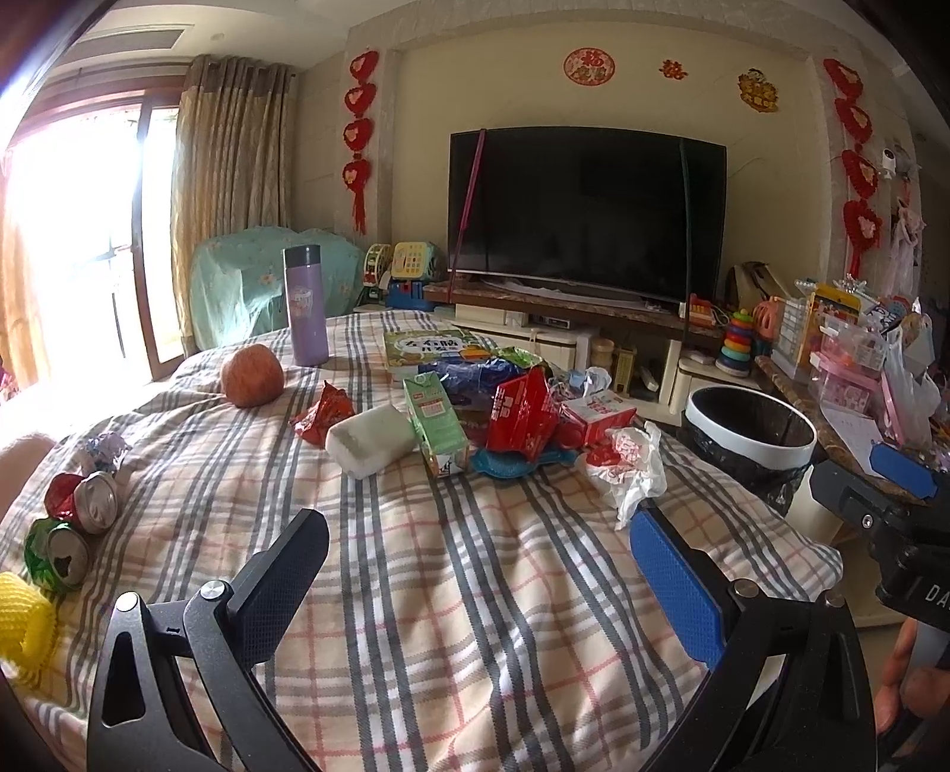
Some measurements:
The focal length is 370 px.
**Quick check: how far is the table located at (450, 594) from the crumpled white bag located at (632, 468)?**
6.6 inches.

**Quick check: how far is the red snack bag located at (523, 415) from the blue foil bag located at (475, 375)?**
2.5 inches.

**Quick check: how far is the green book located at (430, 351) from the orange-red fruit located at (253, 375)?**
10.6 inches.

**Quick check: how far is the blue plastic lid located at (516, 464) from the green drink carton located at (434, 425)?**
3.2 inches.

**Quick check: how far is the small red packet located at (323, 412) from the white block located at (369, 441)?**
3.1 inches.

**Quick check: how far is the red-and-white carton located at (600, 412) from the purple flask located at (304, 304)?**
18.3 inches.

